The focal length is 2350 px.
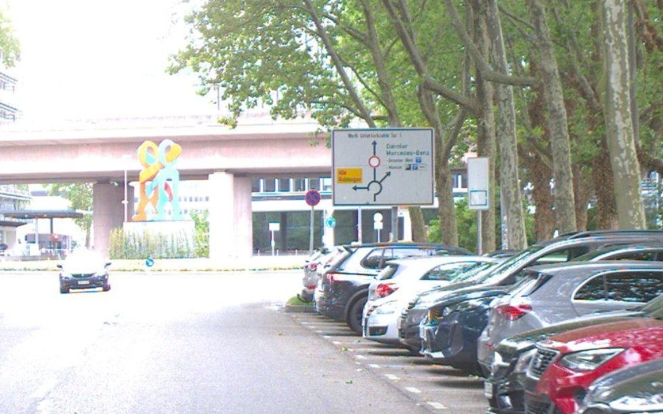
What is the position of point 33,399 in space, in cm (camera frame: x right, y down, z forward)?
(-294, 190, 2311)

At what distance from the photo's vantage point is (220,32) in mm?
67178

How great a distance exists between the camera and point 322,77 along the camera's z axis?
6920 centimetres

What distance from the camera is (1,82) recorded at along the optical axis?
74.2 m

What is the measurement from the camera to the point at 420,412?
2144cm

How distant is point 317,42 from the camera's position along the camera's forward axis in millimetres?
77971

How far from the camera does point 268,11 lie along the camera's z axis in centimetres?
7368

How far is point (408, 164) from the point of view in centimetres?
5748

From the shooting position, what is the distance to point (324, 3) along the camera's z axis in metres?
67.1

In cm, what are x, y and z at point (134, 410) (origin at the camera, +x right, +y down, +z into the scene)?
(-183, 188, 2173)

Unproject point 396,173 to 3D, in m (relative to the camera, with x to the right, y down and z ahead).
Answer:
(1.58, -0.82, 57.45)

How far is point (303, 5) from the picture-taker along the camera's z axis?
66.6 meters
